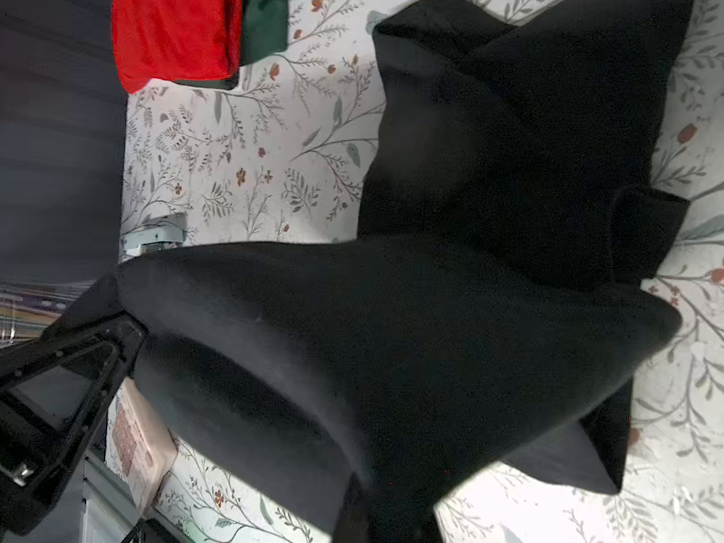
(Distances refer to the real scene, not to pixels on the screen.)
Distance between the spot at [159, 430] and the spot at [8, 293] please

My estimate is 0.211 m.

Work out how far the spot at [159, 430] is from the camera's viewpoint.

Roughly 0.541 m from the viewpoint.

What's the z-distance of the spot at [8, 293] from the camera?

Somewhere near 0.510 m.

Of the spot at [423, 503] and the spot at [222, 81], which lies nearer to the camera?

The spot at [423, 503], I think.

